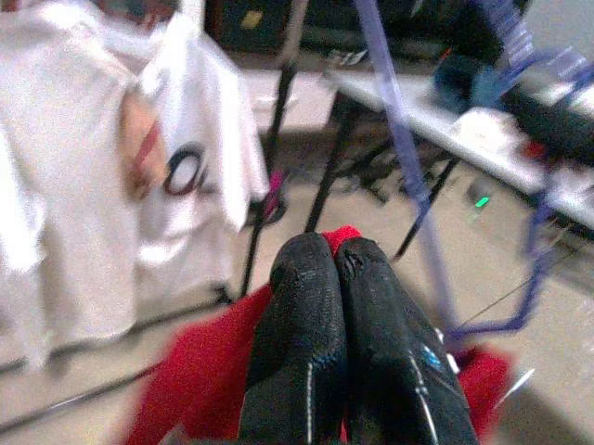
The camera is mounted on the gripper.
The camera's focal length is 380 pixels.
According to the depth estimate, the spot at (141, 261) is 26.9 inches from the camera.
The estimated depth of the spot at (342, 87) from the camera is 32.2 inches.
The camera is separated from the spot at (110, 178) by 20.5 inches.
